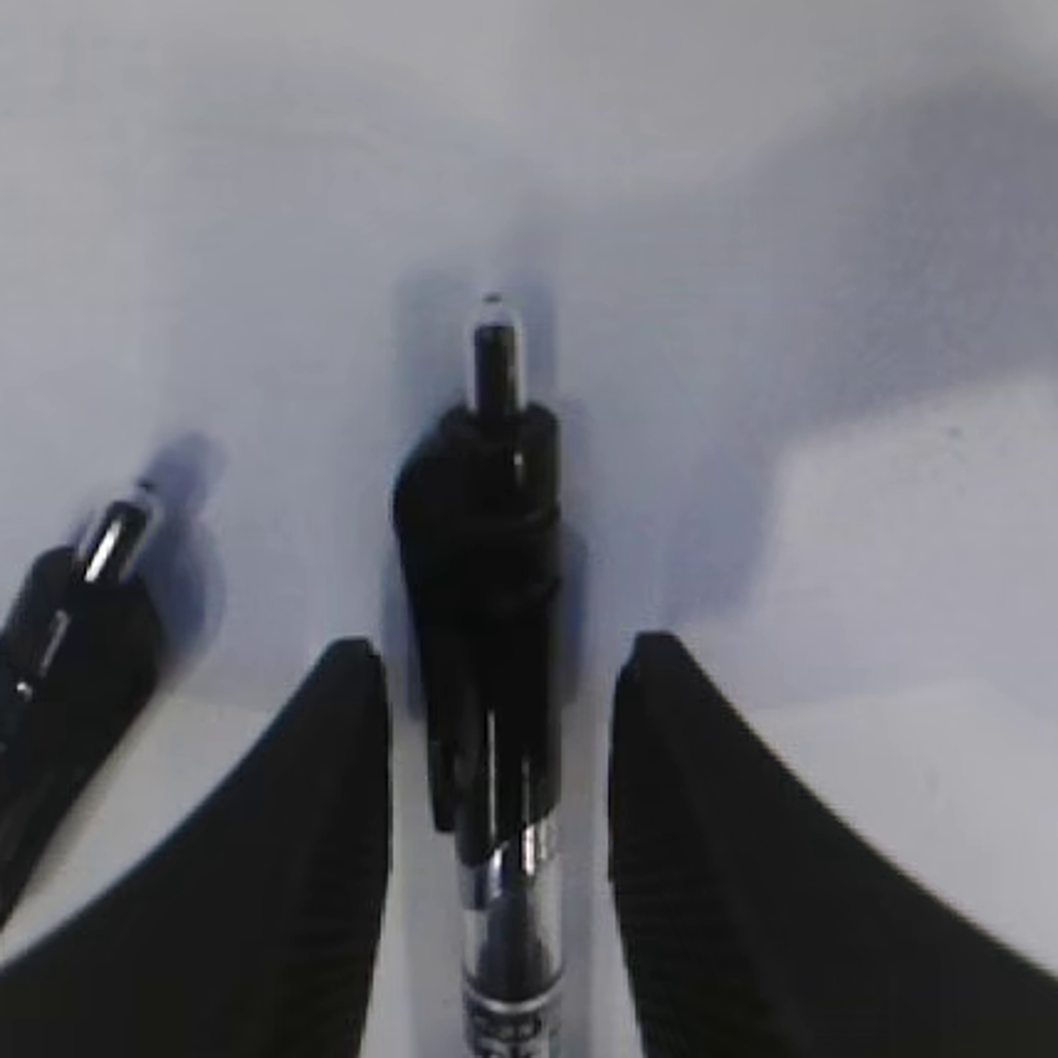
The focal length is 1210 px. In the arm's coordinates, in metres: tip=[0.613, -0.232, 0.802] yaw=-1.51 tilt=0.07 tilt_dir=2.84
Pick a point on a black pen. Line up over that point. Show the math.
Black pen: at (70, 668)
Going straight down, the gripper lands at: (495, 673)
Error right in the picture ≈ -0.041 m
Error up in the picture ≈ 0.002 m
Picture right, in the arm's axes = (cos(yaw), sin(yaw)) = (cos(-1.51), sin(-1.51)) = (0.061, -0.998)
Picture up, in the arm's axes = (-sin(yaw), cos(yaw)) = (0.998, 0.061)
Move = error right × picture right + error up × picture up = -0.041 × (0.061, -0.998) + 0.002 × (0.998, 0.061) = (-0.001, 0.041) m
Target = tip + move = (0.613, -0.232) + (-0.001, 0.041) = (0.612, -0.191) m
Distance to move = √((-0.001)² + 0.041²) = 0.041 m
Lined up before moving (within 0.02 m)? 0.041 ≥ 0.02, so no
